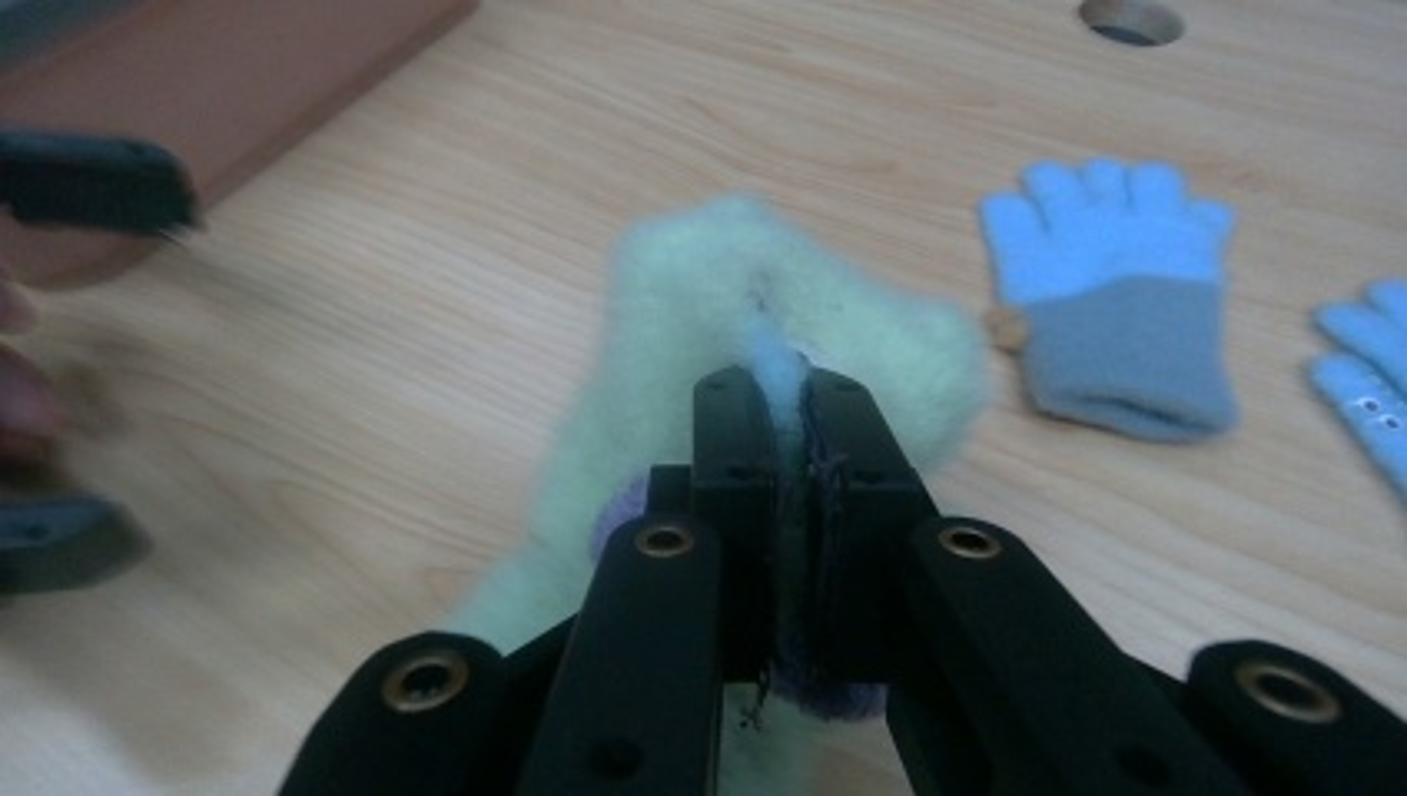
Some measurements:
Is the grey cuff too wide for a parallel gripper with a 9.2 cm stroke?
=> No
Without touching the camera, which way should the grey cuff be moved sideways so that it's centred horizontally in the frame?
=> Left
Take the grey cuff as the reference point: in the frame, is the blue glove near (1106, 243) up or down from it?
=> Up
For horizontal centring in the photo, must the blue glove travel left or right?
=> Left
